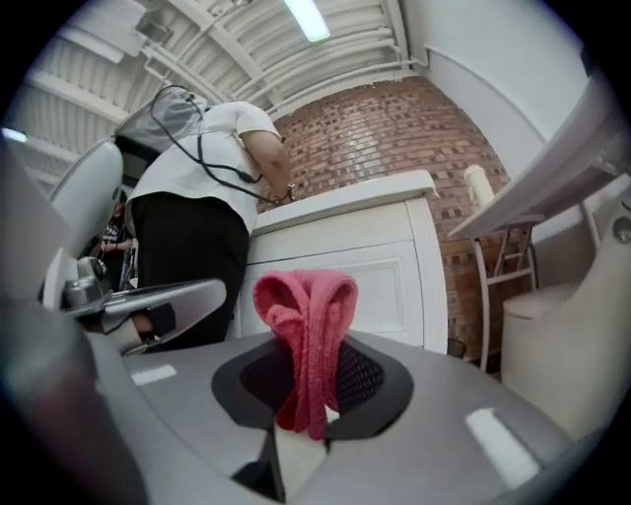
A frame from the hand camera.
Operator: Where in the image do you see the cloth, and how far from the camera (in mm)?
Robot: (305, 335), 80 mm
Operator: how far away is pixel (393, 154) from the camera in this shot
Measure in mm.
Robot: 819 mm
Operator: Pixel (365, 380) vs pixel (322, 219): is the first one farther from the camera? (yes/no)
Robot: No
